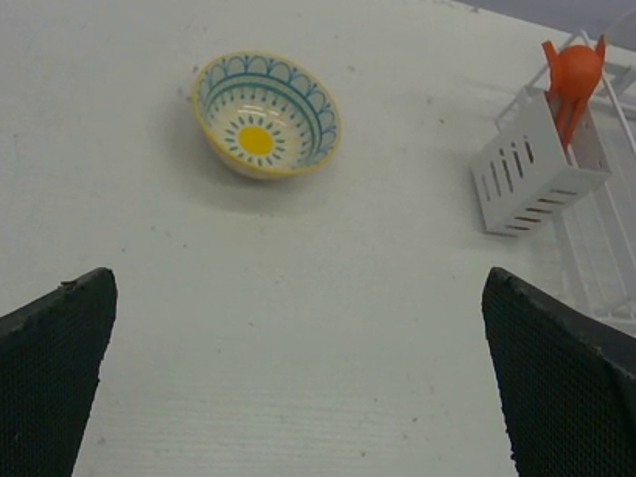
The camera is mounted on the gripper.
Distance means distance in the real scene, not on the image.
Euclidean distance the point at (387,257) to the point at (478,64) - 30.8 cm
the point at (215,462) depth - 39.4 cm
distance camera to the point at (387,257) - 51.9 cm
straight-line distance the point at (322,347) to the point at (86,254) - 18.3 cm
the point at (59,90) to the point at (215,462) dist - 31.2 cm
